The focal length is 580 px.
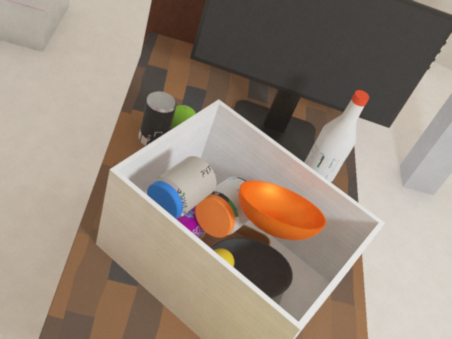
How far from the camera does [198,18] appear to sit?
5.206 feet

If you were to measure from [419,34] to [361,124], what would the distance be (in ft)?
5.19

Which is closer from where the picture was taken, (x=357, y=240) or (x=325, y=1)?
(x=357, y=240)

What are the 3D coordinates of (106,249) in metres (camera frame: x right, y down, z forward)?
(-0.228, 0.153, 1.114)

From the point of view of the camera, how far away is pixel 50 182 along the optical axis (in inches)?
81.42

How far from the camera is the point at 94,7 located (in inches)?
111.57

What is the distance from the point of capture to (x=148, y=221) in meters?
0.98

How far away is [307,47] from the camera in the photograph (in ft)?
4.22

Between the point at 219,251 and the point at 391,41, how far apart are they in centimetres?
58.7

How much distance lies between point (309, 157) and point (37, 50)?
1.65 meters

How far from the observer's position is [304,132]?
1504mm

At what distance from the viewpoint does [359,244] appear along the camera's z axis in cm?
111.3

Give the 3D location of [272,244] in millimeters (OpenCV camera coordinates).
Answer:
(100, 158, 1242)

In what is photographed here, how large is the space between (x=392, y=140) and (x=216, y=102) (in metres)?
1.79

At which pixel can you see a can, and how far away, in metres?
[157,116], 1.262 metres

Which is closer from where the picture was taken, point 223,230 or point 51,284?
point 223,230

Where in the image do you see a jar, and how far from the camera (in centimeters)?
[183, 186], 98.4 centimeters

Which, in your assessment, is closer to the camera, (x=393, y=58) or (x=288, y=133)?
(x=393, y=58)

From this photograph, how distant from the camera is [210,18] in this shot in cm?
128.4
